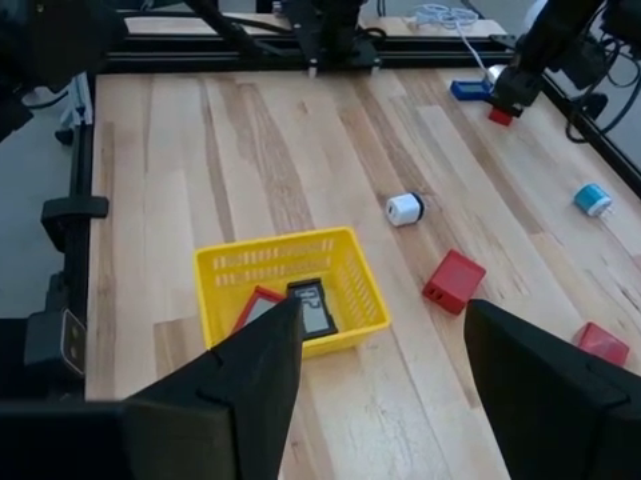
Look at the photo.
Q: Roughly how far is the point at (8, 424) from the point at (403, 175) in the actual scene?
A: 564 millimeters or so.
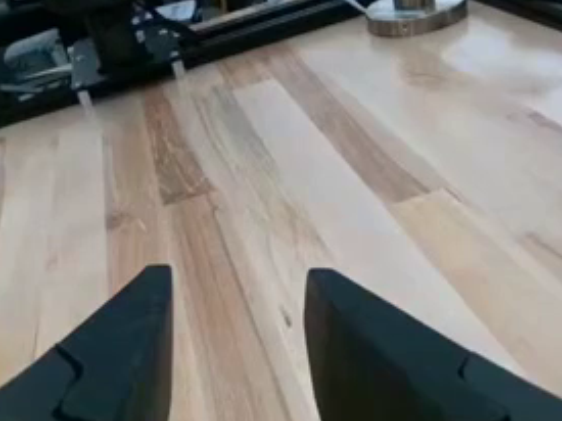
Q: Roughly how far is the point at (111, 142) from the point at (522, 240) in the actual scene?
A: 371 millimeters or so.
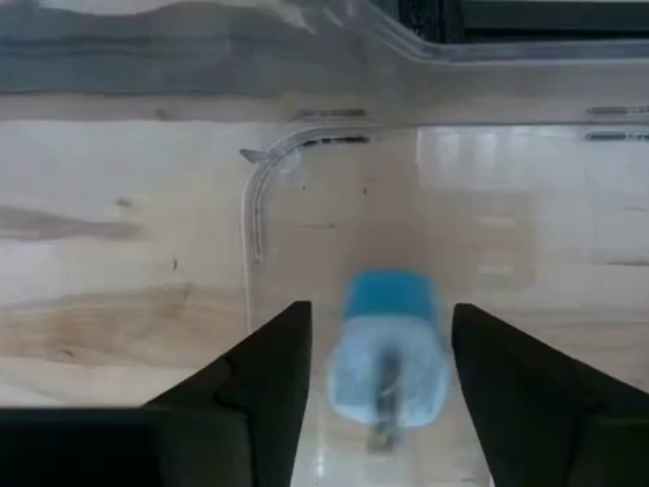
Q: Roughly how far is the point at (396, 77) from the point at (325, 161) in the actual scene?
A: 32 millimeters or so.
